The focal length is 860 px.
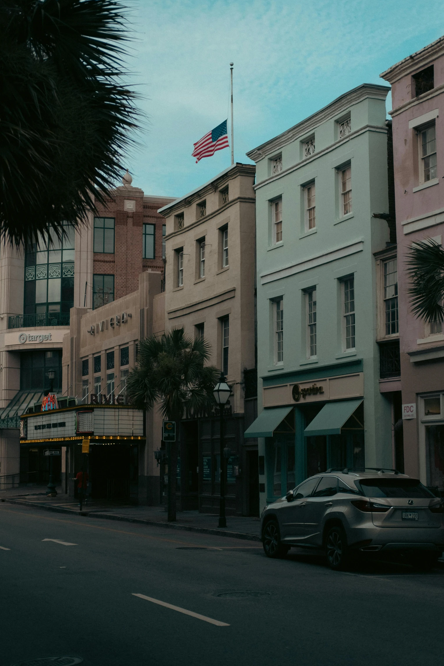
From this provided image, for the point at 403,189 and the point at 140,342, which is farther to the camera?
the point at 140,342

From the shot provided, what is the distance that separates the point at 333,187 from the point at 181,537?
10.8 m

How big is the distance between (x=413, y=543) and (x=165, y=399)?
15.1 m

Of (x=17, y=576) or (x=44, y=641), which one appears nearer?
(x=44, y=641)

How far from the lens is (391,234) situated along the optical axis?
23584 mm

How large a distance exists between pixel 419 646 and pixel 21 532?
17114 millimetres

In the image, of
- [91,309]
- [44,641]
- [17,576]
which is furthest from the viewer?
[91,309]

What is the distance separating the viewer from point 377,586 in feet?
41.0

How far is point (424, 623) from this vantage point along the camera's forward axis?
9438mm

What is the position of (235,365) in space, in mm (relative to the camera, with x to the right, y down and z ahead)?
(490, 1145, 30579)

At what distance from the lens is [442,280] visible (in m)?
15.1

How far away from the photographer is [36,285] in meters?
58.3

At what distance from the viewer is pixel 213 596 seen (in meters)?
11.5

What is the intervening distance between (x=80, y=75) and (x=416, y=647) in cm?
720

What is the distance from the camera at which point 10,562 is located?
632 inches

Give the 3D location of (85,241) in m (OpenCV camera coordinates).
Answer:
(-8.97, -6.04, 56.98)

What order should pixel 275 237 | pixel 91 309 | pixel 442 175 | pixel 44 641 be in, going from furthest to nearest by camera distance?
1. pixel 91 309
2. pixel 275 237
3. pixel 442 175
4. pixel 44 641

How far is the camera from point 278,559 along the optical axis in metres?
16.8

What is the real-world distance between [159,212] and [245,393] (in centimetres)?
1098

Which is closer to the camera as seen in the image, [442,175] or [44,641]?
[44,641]

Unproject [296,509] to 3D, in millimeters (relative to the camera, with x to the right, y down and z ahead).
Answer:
(1395, 3286, 16127)

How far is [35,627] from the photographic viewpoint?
31.0ft

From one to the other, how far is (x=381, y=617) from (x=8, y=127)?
22.1ft
